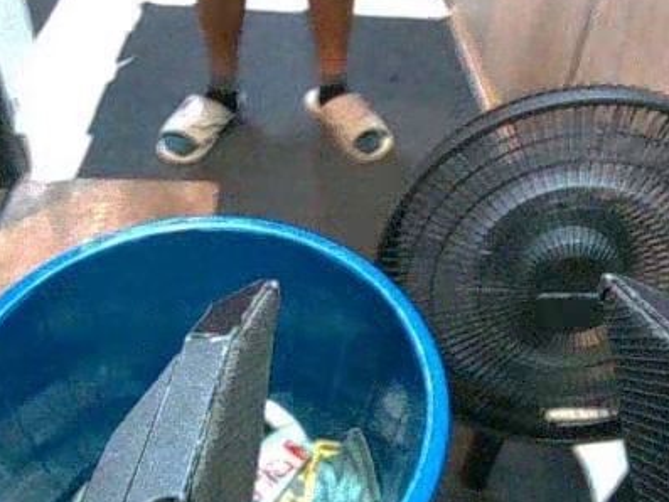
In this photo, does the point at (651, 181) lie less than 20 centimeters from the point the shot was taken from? no
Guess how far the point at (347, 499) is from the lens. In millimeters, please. Roughly 531 millimeters from the viewpoint.
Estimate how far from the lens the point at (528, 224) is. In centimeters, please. 52.5 centimeters.
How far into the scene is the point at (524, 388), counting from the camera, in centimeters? It's about 59.5 centimeters away.
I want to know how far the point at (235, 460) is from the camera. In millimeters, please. Roughly 86 millimeters.
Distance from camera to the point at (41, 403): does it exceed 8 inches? yes
